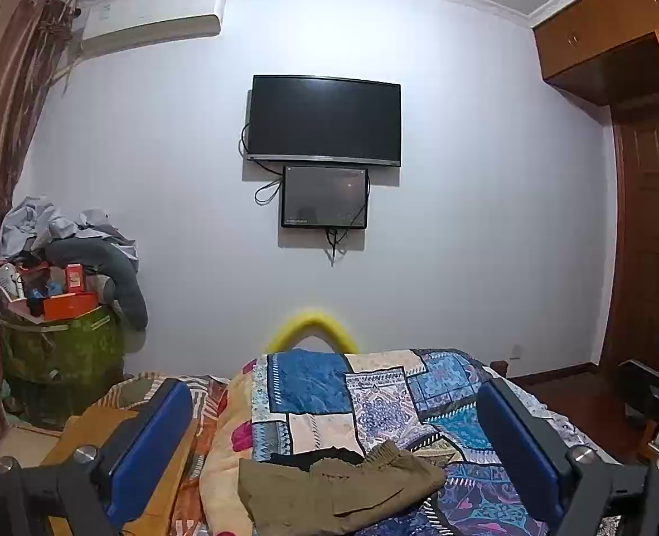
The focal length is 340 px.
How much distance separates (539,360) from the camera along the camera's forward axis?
1.942 m

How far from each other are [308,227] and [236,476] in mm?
1175

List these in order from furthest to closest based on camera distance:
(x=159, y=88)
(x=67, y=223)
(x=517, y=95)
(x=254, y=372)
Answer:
(x=517, y=95) > (x=159, y=88) > (x=67, y=223) > (x=254, y=372)

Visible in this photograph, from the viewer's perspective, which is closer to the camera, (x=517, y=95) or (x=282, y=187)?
(x=282, y=187)

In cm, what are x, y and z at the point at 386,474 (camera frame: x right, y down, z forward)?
(9.6, 34.6, 49.7)

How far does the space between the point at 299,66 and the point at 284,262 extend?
1010mm

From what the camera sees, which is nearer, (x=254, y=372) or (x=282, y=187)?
(x=254, y=372)

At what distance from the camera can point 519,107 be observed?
170.5 cm

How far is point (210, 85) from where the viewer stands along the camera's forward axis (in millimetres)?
1486

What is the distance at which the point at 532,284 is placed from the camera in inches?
72.81

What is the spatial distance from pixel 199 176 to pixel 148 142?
0.356 m

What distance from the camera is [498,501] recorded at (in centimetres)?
42.2

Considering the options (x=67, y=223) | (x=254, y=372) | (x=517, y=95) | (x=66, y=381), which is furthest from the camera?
(x=517, y=95)

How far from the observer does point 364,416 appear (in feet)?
2.582

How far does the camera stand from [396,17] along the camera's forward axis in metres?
1.551

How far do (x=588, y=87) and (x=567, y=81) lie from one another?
0.588 ft

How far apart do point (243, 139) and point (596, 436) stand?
2.396 metres

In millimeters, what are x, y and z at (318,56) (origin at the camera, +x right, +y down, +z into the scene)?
(-63, -1098, 1531)

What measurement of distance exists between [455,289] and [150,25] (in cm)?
219.1

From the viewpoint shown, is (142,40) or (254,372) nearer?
(254,372)

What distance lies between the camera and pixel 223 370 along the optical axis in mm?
1647

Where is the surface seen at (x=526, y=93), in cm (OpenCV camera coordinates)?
(123.4, -112.2, 170.2)

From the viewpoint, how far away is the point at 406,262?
1.714 m
